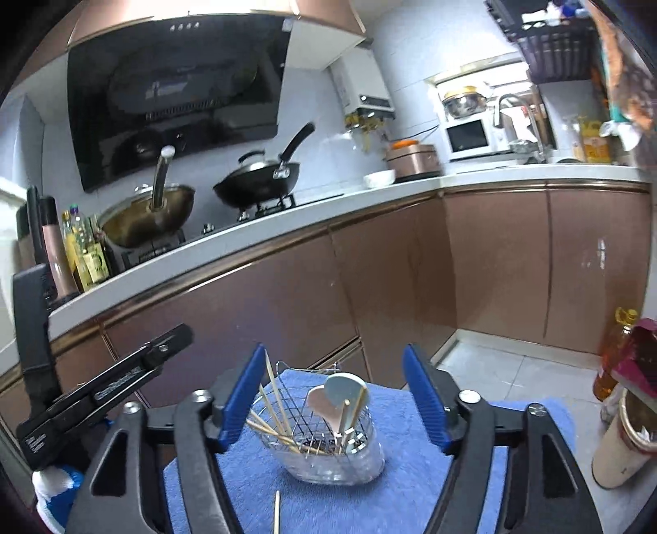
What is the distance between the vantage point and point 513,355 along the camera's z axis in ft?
2.997

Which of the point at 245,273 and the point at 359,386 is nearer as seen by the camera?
the point at 359,386

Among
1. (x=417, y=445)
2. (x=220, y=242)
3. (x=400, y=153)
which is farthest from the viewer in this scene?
(x=400, y=153)

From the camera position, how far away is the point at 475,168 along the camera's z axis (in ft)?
3.951

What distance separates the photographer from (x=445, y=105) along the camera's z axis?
1.125 m

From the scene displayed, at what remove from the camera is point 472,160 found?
1.192 metres

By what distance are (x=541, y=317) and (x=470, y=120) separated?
3.586ft

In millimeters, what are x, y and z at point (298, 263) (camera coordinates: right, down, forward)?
(-82, -36, 567)

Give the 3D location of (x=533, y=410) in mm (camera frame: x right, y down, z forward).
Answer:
(73, 48, 62)

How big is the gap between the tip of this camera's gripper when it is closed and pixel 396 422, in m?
0.301

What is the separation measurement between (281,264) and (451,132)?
1.343 metres

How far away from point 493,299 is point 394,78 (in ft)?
4.978

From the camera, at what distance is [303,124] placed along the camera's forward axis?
1.137 metres

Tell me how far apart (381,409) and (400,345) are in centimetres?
47.3

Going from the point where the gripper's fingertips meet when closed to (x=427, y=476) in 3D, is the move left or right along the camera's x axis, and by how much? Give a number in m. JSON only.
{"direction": "right", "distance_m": 0.118}

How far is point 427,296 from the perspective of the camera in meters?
0.910

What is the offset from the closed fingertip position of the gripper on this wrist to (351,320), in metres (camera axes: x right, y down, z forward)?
(0.044, 0.073, 0.551)

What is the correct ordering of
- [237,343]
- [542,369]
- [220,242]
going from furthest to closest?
1. [542,369]
2. [237,343]
3. [220,242]

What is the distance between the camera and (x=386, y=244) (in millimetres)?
740

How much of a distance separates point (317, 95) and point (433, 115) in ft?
2.370

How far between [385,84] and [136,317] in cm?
188.1

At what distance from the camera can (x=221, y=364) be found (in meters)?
0.471

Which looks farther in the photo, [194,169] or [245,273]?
[194,169]

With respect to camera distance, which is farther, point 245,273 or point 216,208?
point 216,208

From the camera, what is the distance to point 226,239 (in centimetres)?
45.7

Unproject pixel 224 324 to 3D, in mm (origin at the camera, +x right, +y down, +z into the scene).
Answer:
(-222, 90, 472)

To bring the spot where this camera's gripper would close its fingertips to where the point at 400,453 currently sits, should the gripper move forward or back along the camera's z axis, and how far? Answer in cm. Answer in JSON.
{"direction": "forward", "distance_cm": 15.7}
